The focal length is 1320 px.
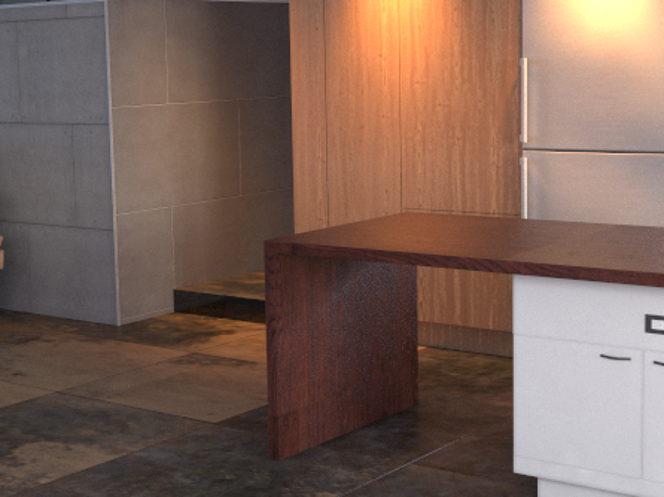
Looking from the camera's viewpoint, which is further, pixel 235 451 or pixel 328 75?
pixel 328 75

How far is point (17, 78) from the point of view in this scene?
8.93 m

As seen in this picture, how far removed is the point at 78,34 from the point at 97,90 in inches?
15.6

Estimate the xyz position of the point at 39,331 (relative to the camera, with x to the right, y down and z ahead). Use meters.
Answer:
(-1.91, 0.54, 8.53)

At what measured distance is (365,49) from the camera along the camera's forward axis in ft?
25.7

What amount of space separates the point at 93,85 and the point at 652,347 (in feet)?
15.8

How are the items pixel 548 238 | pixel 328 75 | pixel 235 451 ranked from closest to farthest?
pixel 548 238 → pixel 235 451 → pixel 328 75

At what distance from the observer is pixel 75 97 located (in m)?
8.63

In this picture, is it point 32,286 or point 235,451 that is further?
point 32,286

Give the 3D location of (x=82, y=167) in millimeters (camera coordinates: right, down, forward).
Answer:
(-1658, -539, 8670)

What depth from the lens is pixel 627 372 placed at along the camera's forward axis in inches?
192

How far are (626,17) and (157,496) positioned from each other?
347 centimetres

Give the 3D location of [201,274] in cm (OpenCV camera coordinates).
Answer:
(-93, 18, 932)

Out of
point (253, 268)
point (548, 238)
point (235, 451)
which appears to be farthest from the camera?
point (253, 268)

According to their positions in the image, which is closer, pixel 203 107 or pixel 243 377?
pixel 243 377

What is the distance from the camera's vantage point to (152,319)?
887cm

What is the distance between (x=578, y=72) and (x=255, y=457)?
9.05 ft

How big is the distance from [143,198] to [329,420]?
10.6 ft

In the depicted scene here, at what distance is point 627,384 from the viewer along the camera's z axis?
487 centimetres

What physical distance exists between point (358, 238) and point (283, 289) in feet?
1.28

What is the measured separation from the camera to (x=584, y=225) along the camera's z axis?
590cm

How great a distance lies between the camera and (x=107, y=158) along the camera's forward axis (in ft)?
28.0

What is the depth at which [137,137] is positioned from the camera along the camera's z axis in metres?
8.69
